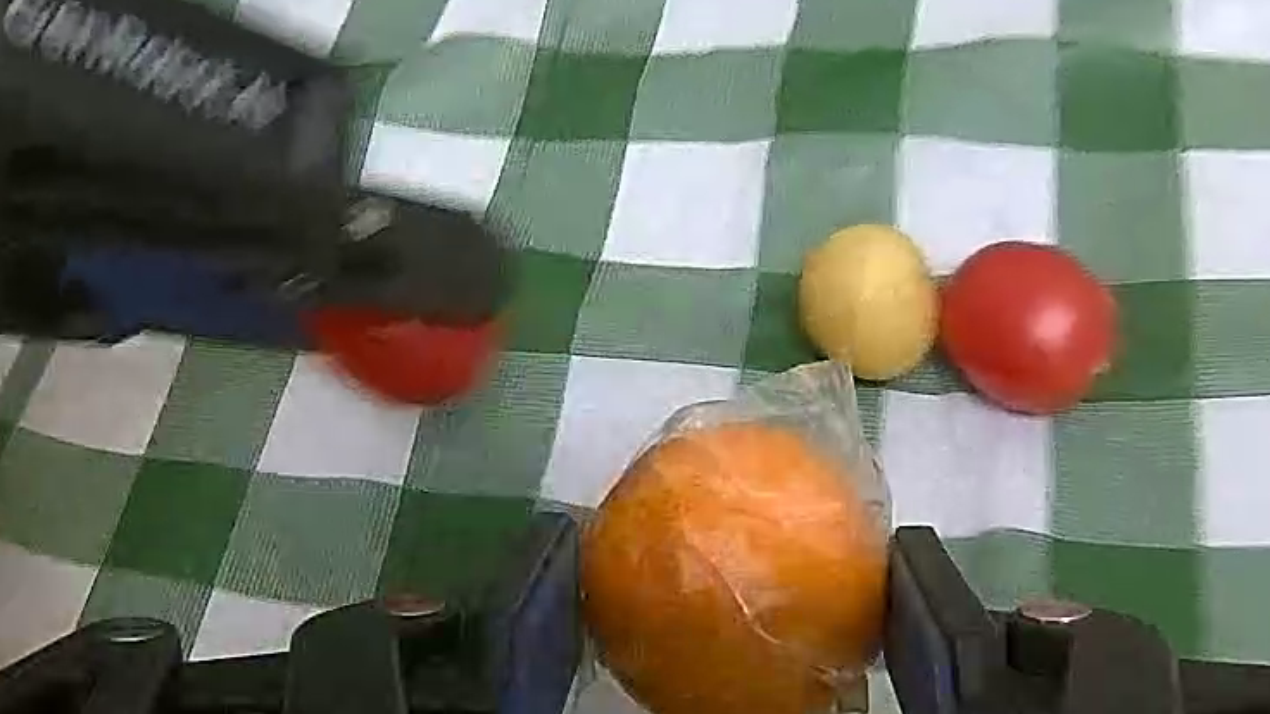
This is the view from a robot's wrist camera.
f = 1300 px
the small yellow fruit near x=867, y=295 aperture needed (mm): 26
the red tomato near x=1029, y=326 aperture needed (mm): 32
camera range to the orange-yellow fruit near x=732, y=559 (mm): 120
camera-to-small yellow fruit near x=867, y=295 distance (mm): 239
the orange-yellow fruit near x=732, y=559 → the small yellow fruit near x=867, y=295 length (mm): 124
